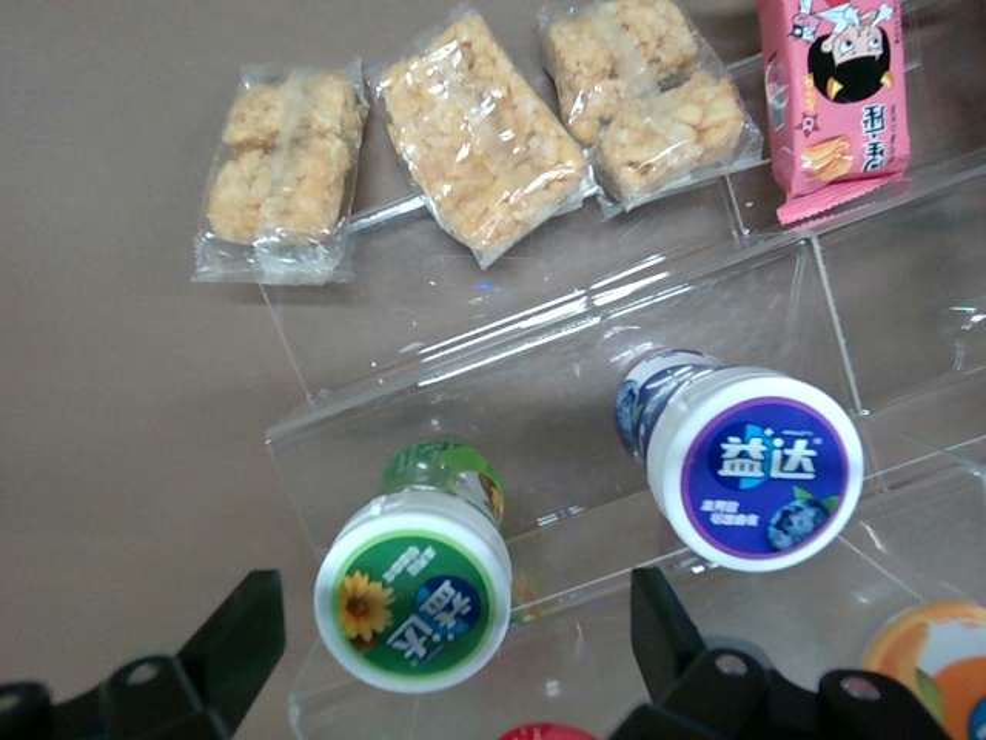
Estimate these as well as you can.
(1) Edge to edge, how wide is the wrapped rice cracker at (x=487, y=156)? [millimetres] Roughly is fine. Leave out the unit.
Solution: 69
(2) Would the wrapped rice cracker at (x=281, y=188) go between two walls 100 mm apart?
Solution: yes
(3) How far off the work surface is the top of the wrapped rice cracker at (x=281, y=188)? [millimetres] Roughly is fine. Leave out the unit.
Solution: 51
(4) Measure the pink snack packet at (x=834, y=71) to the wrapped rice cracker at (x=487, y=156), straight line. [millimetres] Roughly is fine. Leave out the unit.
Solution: 149
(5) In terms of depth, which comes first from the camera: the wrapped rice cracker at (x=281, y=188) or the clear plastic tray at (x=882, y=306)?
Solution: wrapped rice cracker
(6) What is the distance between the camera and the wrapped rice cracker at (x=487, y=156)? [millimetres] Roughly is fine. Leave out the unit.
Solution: 273
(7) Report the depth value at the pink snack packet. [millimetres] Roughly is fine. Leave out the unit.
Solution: 242
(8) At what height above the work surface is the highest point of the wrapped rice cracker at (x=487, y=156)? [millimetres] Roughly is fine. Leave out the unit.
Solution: 54
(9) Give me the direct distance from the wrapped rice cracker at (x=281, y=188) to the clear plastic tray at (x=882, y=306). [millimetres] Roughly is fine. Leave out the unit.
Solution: 314
